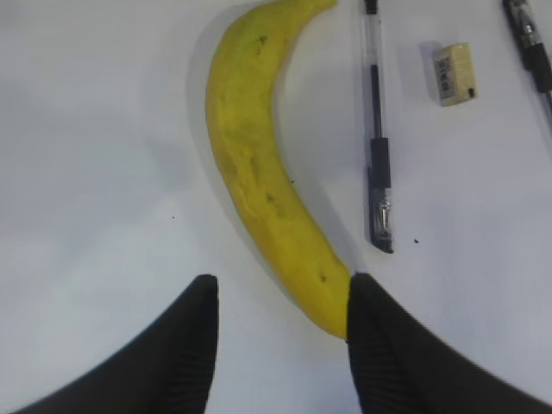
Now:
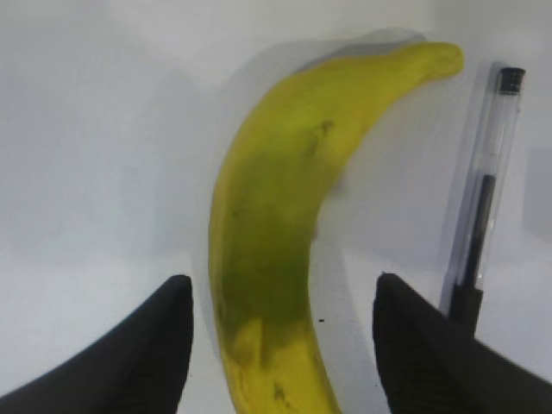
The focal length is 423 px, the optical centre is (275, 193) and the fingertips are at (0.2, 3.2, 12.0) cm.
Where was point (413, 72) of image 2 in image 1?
[307, 4]
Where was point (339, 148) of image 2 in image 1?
[273, 53]
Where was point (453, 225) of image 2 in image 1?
[359, 102]
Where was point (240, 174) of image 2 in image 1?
[219, 75]
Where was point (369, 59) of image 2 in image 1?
[280, 1]
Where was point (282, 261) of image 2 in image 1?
[256, 122]
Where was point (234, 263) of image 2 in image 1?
[226, 127]
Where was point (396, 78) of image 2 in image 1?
[297, 8]
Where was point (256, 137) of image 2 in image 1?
[224, 53]
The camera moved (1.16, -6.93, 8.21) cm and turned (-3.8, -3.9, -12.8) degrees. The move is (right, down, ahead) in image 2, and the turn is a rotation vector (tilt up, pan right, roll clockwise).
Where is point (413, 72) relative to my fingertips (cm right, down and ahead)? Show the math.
In image 1: (307, 4)
Lens distortion: small
Corrected for the turn = (307, 4) rotated by (3.8, 3.9, 12.8) degrees = (384, -17)
Shift in y = -17 - 72 = -89 px
Pixels from centre = -17 - 193 = -210 px
Depth = (focal length * move down - pixels from centre * move ahead) / shift = (423 * (-6.93) - (-210) * 8.21) / (-89) = (-2931.39 - (-1724.1)) / (-89) = -1207.29 / (-89) = 13.6 cm
Right of the camera = (x - centre x) * depth / focal length = (413 - 275) * 13.6 / 423 = 4.4 cm
Down from the camera = (y - centre y) * depth / focal length = (72 - 193) * 13.6 / 423 = -3.9 cm
From the fingertips = (right, down, depth) - fingertips = (4.4, -3.9, 13.6) - (0.2, 3.2, 12.0) = (4.2, -7.1, 1.6) cm
Would the fingertips close on that exact spot? no
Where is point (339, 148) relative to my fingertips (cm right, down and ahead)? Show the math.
In image 1: (273, 53)
Lens distortion: small
Corrected for the turn = (273, 53) rotated by (3.8, 3.9, 12.8) degrees = (337, 27)
Shift in y = 27 - 148 = -121 px
Pixels from centre = 27 - 193 = -166 px
Depth = (focal length * move down - pixels from centre * move ahead) / shift = (423 * (-6.93) - (-166) * 8.21) / (-121) = (-2931.39 - (-1362.86)) / (-121) = -1568.53 / (-121) = 13.0 cm
Right of the camera = (x - centre x) * depth / focal length = (339 - 275) * 13.0 / 423 = 2.0 cm
Down from the camera = (y - centre y) * depth / focal length = (148 - 193) * 13.0 / 423 = -1.4 cm
From the fingertips = (right, down, depth) - fingertips = (2.0, -1.4, 13.0) - (0.2, 3.2, 12.0) = (1.8, -4.6, 1.0) cm
Would the fingertips close on that exact spot? no
